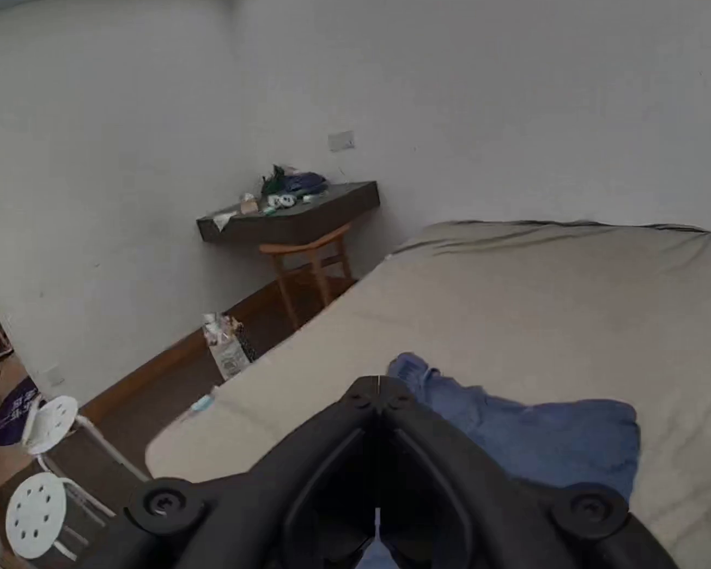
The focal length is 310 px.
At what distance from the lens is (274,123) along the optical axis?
177.2 cm

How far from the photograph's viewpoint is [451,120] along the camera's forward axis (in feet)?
3.94

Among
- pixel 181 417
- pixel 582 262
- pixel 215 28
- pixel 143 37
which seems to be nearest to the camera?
pixel 181 417

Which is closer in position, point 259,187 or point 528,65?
point 528,65

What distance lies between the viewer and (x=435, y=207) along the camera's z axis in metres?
1.46

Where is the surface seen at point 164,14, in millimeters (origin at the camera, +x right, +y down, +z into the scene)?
(-1275, -1623, 1194)

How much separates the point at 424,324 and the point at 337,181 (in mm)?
1205

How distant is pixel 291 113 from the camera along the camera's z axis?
1.67 meters

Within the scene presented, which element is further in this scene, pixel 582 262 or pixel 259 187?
pixel 259 187

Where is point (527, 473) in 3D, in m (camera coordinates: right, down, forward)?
(0.242, 0.287, 0.358)

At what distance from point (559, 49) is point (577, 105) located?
241mm

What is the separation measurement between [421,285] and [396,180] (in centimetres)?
76.5

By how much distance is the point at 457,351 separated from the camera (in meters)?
0.66

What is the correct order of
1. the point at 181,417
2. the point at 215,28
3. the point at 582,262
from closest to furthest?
1. the point at 181,417
2. the point at 582,262
3. the point at 215,28

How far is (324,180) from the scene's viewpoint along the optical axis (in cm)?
173.9

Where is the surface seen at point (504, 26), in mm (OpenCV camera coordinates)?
(596, -1038, 854)

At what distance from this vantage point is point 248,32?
153.2 cm

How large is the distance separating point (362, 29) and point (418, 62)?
0.37 meters

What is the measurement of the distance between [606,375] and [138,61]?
241.4 cm

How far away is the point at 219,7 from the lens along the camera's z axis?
1436 mm

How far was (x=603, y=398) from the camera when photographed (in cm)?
41.4

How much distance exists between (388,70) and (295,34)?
0.69m

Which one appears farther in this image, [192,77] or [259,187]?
[259,187]
